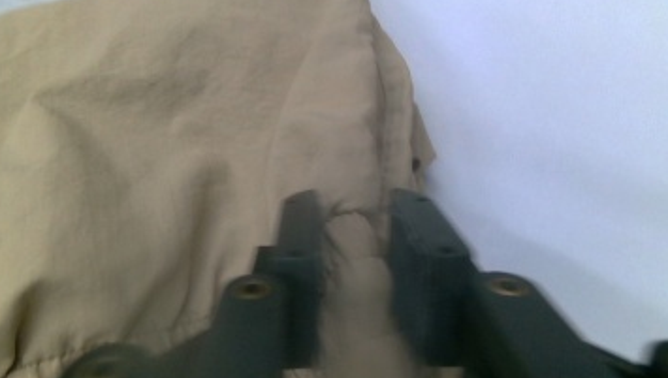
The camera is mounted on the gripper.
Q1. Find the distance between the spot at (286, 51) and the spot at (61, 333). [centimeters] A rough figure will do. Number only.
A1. 14

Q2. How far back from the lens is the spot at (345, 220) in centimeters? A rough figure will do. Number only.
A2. 12

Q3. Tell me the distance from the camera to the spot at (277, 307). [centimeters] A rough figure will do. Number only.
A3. 7

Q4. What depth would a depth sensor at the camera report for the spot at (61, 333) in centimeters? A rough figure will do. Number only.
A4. 13

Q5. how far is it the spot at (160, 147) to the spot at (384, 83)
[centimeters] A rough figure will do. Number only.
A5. 10

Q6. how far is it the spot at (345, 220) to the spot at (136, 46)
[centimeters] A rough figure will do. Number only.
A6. 14

